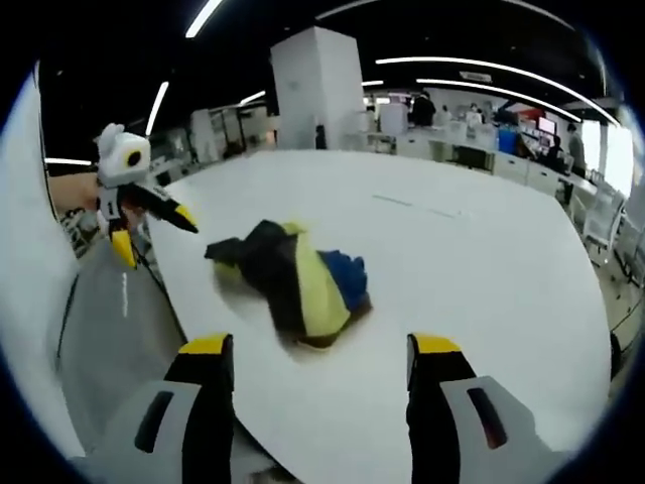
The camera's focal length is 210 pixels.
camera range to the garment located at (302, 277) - 0.284 m
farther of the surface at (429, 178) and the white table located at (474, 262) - the surface at (429, 178)
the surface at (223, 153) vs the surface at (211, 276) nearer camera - the surface at (211, 276)
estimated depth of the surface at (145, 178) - 0.233 m
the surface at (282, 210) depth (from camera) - 0.594 m
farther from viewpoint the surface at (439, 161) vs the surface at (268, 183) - the surface at (439, 161)
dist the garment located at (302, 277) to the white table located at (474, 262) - 0.305 m
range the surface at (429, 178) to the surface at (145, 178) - 0.839 m
